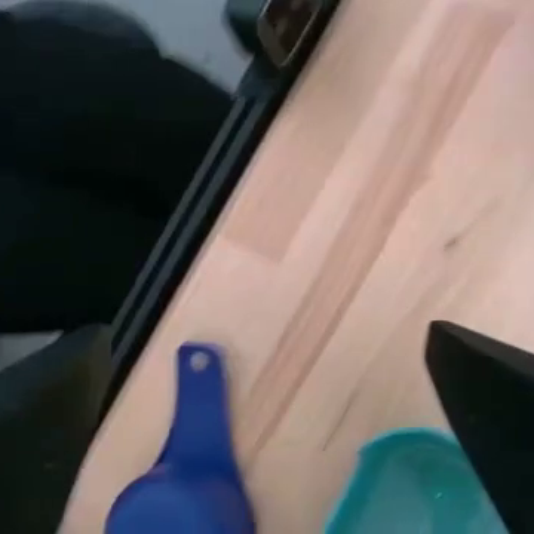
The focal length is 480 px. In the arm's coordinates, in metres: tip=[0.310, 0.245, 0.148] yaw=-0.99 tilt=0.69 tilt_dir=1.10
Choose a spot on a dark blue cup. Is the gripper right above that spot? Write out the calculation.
Dark blue cup: at (193, 460)
Where the gripper would land: (366, 366)
Gap right in the image ≈ -0.098 m
Gap up in the image ≈ -0.053 m
Image right, in the arm's axes = (cos(yaw), sin(yaw)) = (cos(-0.99), sin(-0.99)) = (0.549, -0.836)
Image up, in the arm's axes = (-sin(yaw), cos(yaw)) = (0.836, 0.549)
Move = gap right * image right + gap up * image up = -0.098 * (0.549, -0.836) + (-0.053) * (0.836, 0.549) = (-0.098, 0.053) m
Goal = tip + move = (0.310, 0.245) + (-0.098, 0.053) = (0.212, 0.298) m
Distance to move = sqrt((-0.098)^2 + 0.053^2) = 0.111 m
Lined up (within 0.02 m)? 0.111 >= 0.02, so no
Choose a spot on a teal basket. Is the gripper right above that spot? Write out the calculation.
Teal basket: at (408, 475)
Where the gripper would land: (366, 366)
Gap right in the image ≈ 0.018 m
Gap up in the image ≈ -0.053 m
Image right, in the arm's axes = (cos(yaw), sin(yaw)) = (cos(-0.99), sin(-0.99)) = (0.549, -0.836)
Image up, in the arm's axes = (-sin(yaw), cos(yaw)) = (0.836, 0.549)
Move = gap right * image right + gap up * image up = 0.018 * (0.549, -0.836) + (-0.053) * (0.836, 0.549) = (-0.034, -0.044) m
Goal = tip + move = (0.310, 0.245) + (-0.034, -0.044) = (0.276, 0.201) m
Distance to move = sqrt((-0.034)^2 + (-0.044)^2) = 0.056 m
Lined up (within 0.02 m)? 0.056 >= 0.02, so no
